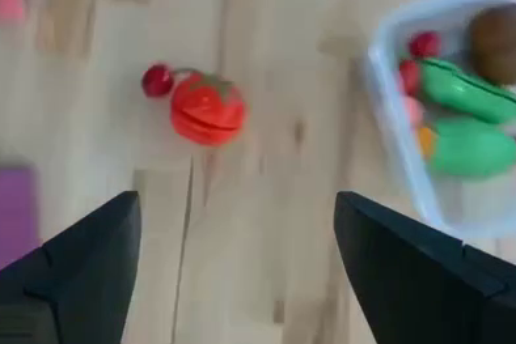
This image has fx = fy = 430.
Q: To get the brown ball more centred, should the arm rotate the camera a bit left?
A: no
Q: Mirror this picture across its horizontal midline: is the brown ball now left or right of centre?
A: right
